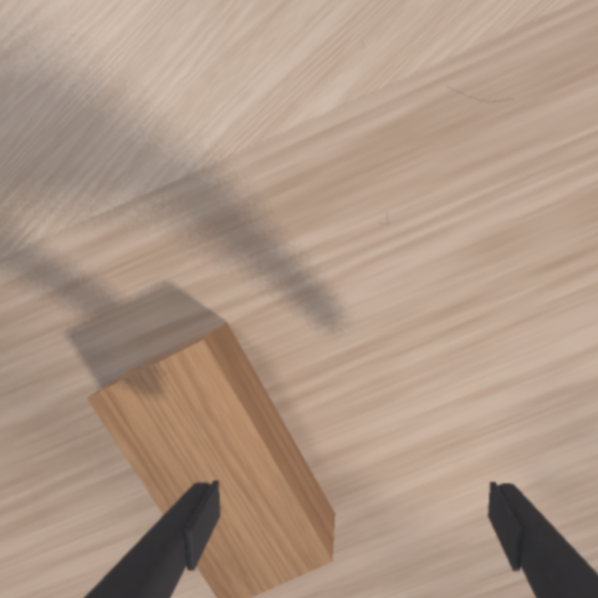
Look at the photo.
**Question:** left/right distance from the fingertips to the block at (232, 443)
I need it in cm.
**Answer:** About 5.1 cm to the left, I think.

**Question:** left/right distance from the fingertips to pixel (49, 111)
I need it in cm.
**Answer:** About 13.0 cm to the left, I think.

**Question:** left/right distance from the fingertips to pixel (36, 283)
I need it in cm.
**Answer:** About 14.5 cm to the left, I think.

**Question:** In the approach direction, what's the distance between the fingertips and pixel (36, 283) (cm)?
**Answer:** 8.0 cm ahead.

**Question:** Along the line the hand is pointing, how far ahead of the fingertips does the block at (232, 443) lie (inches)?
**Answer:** Estimated 1.8 in.

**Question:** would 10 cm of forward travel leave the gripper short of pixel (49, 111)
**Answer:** no

